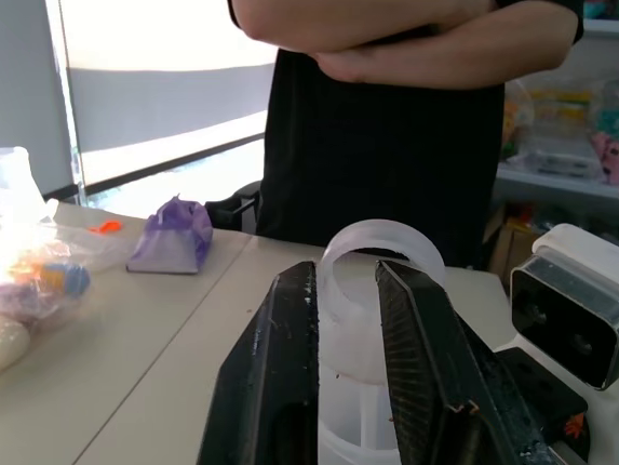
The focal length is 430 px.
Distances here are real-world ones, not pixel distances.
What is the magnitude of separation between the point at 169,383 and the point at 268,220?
36.0cm

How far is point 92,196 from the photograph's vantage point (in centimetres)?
105.5

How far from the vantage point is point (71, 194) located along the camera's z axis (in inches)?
39.29

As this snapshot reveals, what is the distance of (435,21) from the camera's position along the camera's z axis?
1.712 feet

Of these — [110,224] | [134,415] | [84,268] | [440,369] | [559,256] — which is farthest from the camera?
[110,224]

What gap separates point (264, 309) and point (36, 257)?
0.458 m

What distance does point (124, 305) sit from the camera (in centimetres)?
50.2

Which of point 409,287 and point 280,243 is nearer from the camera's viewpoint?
point 409,287

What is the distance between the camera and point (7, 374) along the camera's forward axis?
38.7cm

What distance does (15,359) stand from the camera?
39.4 cm

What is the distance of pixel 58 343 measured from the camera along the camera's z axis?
43.1 cm

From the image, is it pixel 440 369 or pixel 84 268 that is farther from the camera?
pixel 84 268

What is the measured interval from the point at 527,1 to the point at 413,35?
143 mm

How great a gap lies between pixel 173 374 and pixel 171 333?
65 millimetres

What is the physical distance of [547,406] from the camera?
162 millimetres

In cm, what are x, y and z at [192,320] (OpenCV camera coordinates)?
(-13.5, 10.1, 48.8)

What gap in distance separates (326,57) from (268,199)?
244 millimetres

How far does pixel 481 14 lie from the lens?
53.3 cm

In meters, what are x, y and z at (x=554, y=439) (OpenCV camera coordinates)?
(0.093, 0.079, 0.160)

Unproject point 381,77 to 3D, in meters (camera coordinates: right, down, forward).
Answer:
(0.094, -0.202, 0.559)

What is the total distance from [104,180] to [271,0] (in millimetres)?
765

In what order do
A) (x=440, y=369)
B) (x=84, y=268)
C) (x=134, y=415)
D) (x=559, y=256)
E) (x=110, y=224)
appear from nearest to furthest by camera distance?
(x=440, y=369)
(x=559, y=256)
(x=134, y=415)
(x=84, y=268)
(x=110, y=224)

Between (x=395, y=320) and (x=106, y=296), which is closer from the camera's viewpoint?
(x=395, y=320)
